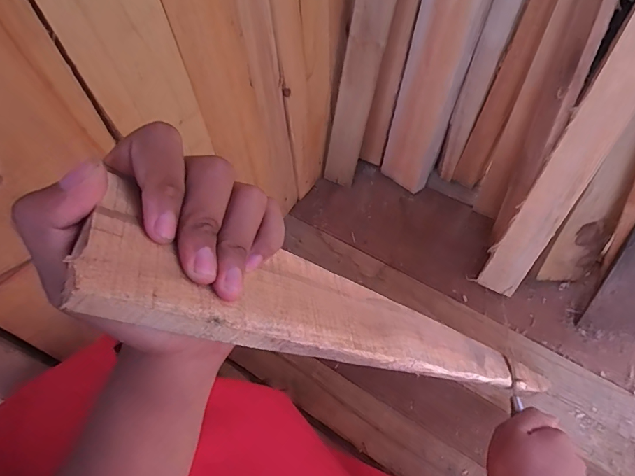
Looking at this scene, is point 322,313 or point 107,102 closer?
point 322,313

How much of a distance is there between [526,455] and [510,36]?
1.811 feet

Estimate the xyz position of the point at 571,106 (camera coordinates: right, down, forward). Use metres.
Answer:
(0.316, -0.163, 0.500)

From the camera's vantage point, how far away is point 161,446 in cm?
21.6

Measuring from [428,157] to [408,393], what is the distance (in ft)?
1.313

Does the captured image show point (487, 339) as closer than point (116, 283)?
No

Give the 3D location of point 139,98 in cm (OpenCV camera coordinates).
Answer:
(-16.1, -12.7, 36.4)

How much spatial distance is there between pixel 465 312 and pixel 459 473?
22.8 cm

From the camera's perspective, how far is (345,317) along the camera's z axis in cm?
25.0

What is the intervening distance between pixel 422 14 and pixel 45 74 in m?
0.518

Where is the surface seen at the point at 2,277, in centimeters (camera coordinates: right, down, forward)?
(-26.5, 3.3, 33.7)

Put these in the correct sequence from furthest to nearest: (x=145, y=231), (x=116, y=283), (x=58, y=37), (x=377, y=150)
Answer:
1. (x=377, y=150)
2. (x=58, y=37)
3. (x=145, y=231)
4. (x=116, y=283)

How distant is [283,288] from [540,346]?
0.539 metres

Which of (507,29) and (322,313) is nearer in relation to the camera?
(322,313)

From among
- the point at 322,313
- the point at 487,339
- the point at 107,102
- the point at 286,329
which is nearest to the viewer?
the point at 286,329

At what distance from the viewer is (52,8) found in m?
0.279

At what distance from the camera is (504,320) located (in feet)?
2.042

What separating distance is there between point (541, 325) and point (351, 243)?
12.76 inches

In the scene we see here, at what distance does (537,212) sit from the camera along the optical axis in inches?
22.07

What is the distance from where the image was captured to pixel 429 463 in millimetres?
512

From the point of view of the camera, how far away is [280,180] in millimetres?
676

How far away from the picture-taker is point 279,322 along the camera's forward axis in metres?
0.201

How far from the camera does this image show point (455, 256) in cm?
68.6
